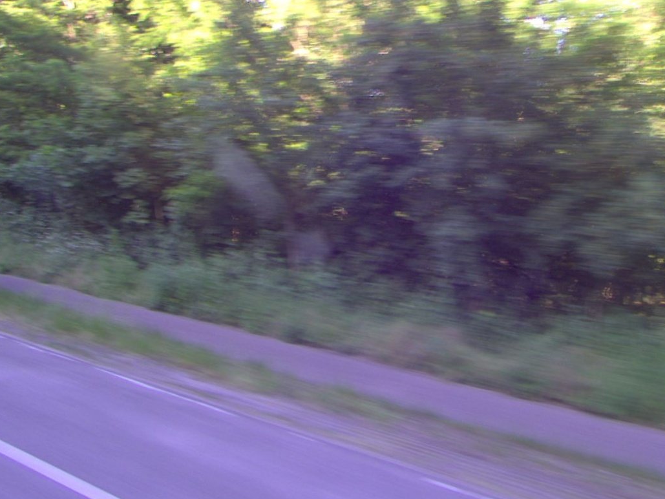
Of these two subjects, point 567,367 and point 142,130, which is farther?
point 142,130

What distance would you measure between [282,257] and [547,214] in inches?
260

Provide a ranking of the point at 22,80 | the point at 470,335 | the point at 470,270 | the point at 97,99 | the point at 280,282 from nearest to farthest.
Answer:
the point at 470,270 < the point at 470,335 < the point at 280,282 < the point at 97,99 < the point at 22,80

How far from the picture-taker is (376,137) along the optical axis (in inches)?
384

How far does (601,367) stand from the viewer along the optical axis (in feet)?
27.8

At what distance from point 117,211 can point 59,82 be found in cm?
313

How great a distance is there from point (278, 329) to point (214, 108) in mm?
3550

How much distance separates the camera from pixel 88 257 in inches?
581

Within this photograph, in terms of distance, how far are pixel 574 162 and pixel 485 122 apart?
1522 mm

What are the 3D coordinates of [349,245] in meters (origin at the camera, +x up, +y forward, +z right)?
(0.06, 12.41, 0.34)

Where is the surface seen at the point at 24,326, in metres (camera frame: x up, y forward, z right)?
(-1.05, 9.35, -4.28)

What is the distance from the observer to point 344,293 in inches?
425

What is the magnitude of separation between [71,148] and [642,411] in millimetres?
13236

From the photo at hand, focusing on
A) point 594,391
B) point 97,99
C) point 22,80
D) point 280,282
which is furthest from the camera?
point 22,80

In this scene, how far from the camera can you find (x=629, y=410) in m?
7.42

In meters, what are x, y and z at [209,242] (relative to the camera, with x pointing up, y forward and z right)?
(0.15, 14.23, -2.67)

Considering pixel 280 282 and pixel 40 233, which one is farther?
pixel 40 233

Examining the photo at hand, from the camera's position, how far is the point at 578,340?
352 inches

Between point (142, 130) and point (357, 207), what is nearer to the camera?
point (357, 207)

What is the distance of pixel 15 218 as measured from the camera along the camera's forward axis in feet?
58.9

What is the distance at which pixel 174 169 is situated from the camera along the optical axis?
1433 centimetres

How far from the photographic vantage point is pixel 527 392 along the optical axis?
8052 mm

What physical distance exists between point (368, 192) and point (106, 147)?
23.2 ft
